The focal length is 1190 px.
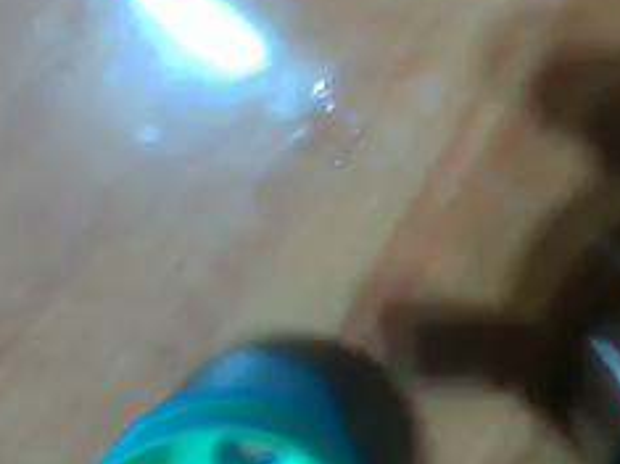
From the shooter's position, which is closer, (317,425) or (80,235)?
(317,425)

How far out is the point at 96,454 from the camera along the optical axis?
1.322ft

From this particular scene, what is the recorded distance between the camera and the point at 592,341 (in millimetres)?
366

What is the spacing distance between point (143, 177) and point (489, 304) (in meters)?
0.121

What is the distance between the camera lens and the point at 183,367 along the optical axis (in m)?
0.399

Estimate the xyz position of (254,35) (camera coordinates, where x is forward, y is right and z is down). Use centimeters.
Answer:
(38.4, -1.8, -6.3)

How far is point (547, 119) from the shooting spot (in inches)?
15.16

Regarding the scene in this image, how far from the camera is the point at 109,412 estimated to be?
0.401 metres

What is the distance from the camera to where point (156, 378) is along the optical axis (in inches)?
15.72

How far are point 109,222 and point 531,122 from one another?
0.465 feet

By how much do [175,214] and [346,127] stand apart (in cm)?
6.3

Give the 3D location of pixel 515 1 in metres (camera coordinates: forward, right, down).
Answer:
(0.381, 0.066, -0.074)

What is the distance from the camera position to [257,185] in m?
0.390

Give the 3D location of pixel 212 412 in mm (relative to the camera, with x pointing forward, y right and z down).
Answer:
(288, -23, 44)

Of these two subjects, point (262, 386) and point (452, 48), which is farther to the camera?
point (452, 48)

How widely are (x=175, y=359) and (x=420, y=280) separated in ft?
0.282

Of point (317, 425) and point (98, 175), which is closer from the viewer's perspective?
point (317, 425)

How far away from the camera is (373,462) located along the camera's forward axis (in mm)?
401

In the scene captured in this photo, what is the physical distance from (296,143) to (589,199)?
0.319 feet

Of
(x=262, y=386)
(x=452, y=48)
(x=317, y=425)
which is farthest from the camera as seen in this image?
(x=452, y=48)

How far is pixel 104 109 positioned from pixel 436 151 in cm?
10.9

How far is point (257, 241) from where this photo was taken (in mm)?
393

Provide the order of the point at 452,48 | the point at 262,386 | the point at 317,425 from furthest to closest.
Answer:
1. the point at 452,48
2. the point at 262,386
3. the point at 317,425
